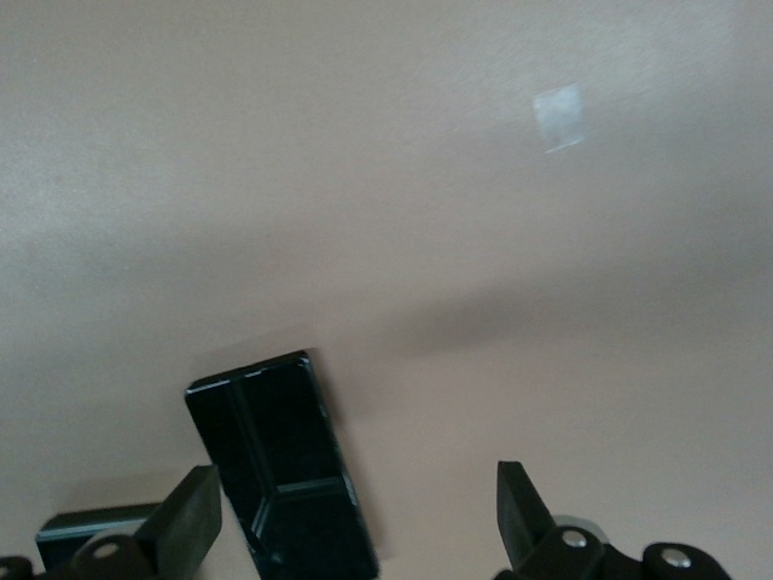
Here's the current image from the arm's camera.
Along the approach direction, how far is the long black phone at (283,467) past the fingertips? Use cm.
~10.1 centimetres.
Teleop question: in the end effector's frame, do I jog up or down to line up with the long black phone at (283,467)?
Down.
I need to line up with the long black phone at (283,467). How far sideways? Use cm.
5.2 centimetres left.
